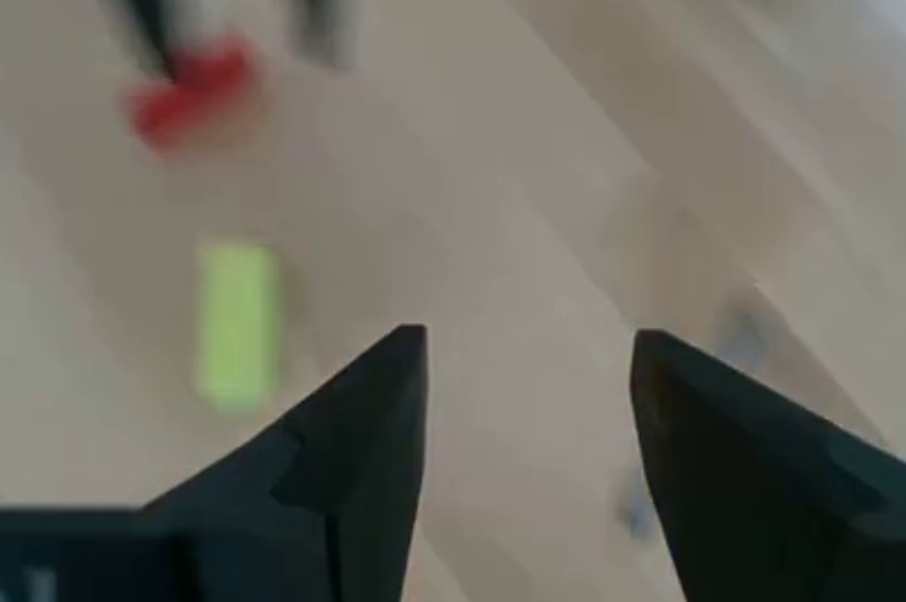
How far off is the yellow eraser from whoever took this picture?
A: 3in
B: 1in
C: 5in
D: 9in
D: 9in

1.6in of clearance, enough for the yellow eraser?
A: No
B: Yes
B: Yes

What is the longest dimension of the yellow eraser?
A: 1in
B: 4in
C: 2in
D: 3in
C: 2in

